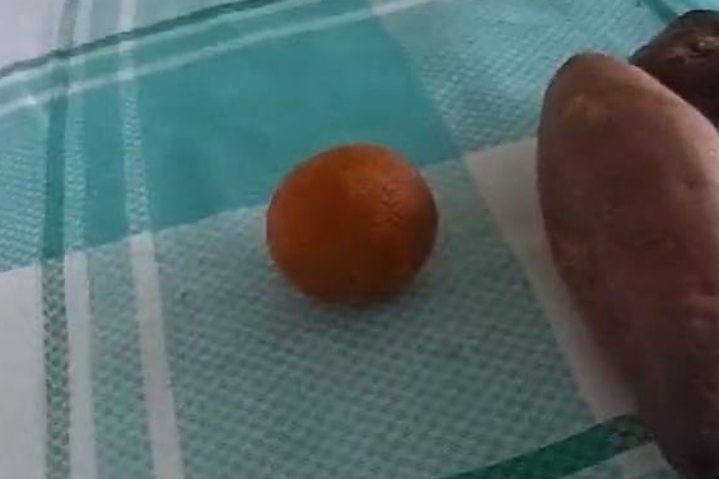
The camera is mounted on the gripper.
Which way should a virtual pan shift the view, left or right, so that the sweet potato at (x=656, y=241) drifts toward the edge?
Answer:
left
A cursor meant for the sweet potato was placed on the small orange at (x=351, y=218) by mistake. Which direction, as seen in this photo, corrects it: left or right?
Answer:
right
